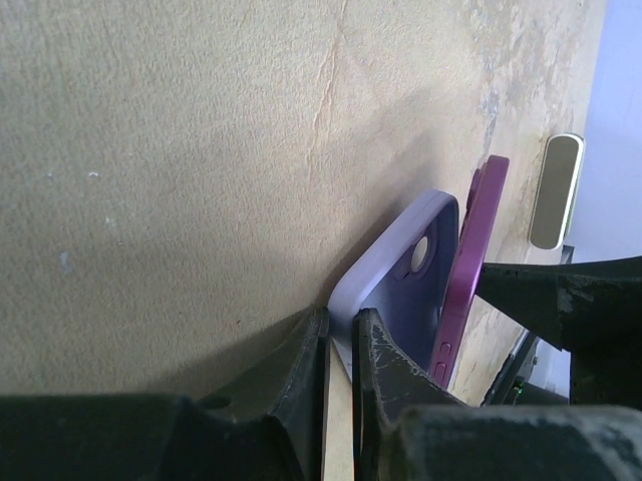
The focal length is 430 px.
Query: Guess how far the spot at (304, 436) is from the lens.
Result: 8.6 cm
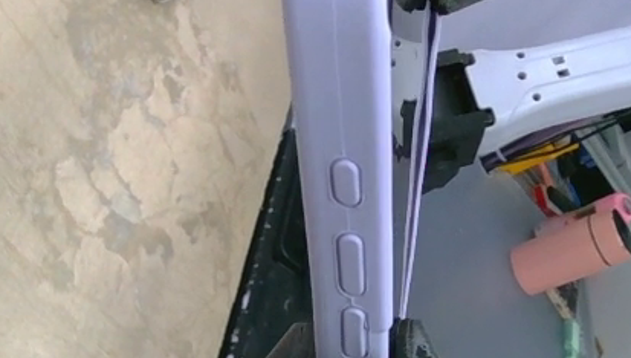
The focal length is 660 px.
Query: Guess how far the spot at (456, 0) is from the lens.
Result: 13.4 cm
